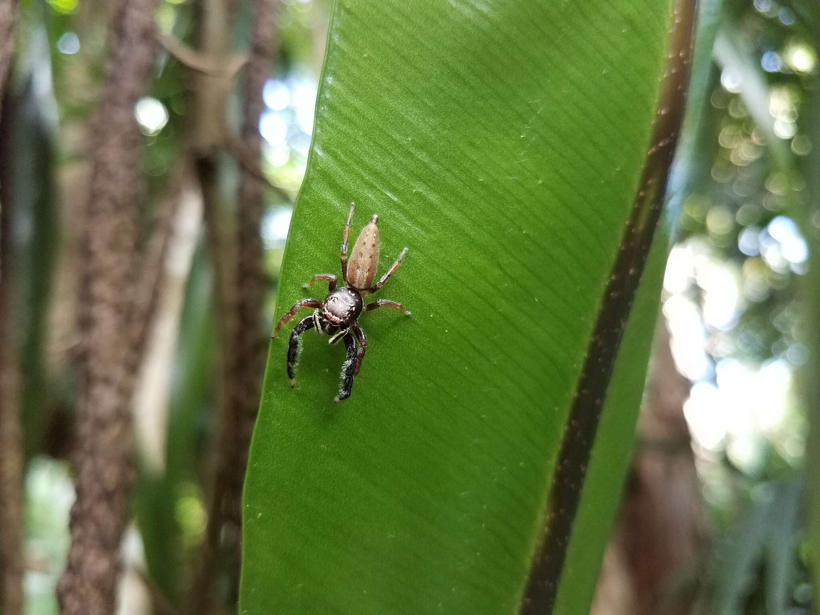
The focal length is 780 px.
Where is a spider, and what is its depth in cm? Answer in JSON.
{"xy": [344, 302], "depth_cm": 7.1}
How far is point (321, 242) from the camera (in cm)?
5.5
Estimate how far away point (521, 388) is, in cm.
6.0
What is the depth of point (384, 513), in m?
0.06
